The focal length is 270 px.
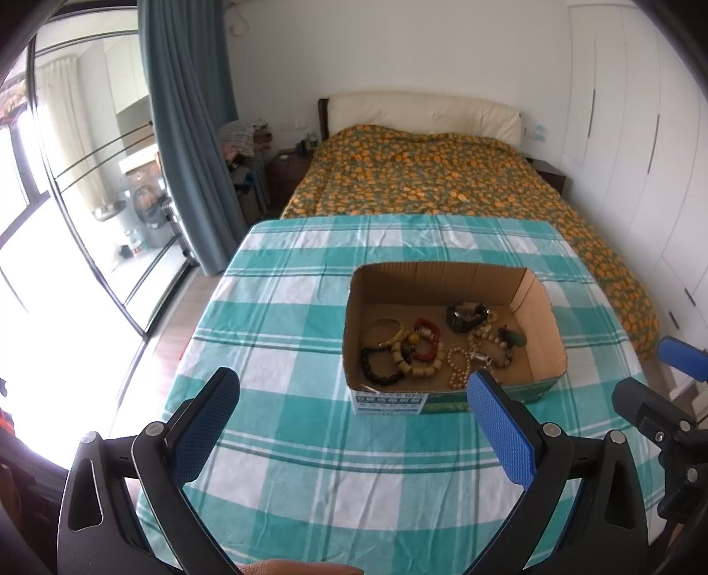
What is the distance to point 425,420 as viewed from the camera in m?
0.325

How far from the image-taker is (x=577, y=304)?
0.426 m

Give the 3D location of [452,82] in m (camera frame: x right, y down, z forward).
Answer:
(0.839, -1.749, 1.659)

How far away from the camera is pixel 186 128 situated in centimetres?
118.5

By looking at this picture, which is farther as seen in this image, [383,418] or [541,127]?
[541,127]

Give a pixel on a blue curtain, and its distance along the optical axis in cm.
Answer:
[190,132], 123.8 cm

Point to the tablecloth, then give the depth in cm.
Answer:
(309,464), 29.3 cm

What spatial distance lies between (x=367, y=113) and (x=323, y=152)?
0.500 metres

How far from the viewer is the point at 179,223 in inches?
58.43

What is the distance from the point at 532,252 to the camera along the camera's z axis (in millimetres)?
554

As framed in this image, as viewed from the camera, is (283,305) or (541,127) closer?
(283,305)

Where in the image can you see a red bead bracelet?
[433, 343]

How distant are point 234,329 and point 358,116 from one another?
80.52 inches

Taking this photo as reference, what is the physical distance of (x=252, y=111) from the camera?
77.53 inches

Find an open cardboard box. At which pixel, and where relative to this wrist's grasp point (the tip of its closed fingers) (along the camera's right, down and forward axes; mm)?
[542,327], offset (285, 17, 205)

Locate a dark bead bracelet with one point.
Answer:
(380, 364)

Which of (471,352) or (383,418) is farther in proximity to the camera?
(471,352)

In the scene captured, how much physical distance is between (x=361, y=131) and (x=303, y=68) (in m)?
0.818

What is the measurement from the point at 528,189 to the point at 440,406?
1.754 m

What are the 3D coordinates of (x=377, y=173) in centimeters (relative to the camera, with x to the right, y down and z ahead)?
(16.4, -77.8, 165.0)

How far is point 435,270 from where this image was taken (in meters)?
0.415

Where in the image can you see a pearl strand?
(459, 367)

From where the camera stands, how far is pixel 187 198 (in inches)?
55.40
